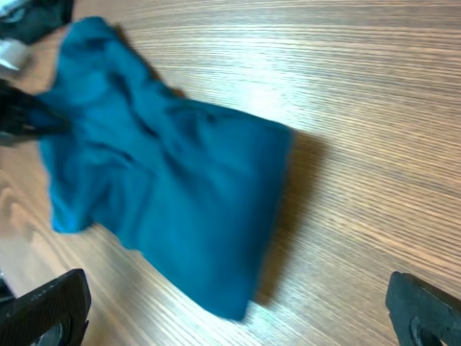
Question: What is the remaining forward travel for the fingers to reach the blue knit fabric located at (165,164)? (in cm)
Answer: About 21 cm

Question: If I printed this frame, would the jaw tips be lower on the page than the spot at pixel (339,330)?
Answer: No

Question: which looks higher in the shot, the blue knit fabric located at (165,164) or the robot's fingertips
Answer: The blue knit fabric located at (165,164)

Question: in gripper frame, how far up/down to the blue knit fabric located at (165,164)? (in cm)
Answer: Down by 5 cm

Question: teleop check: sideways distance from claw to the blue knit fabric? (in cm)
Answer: Left by 8 cm

